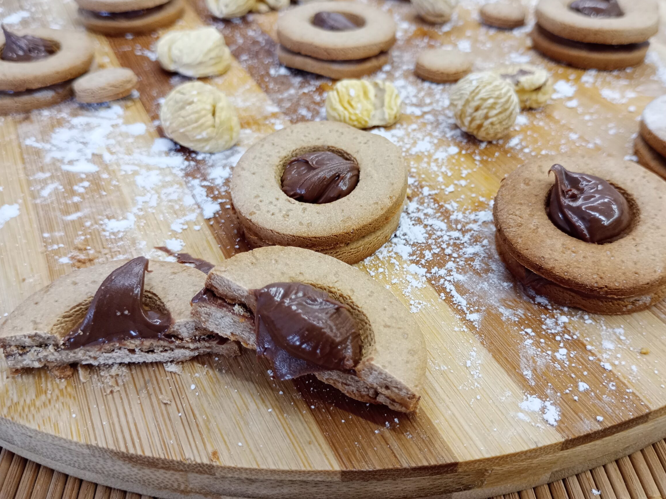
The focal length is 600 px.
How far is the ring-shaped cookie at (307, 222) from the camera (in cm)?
19.2
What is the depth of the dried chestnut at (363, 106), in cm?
22.6
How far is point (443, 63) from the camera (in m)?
0.26
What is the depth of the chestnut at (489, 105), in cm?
20.9
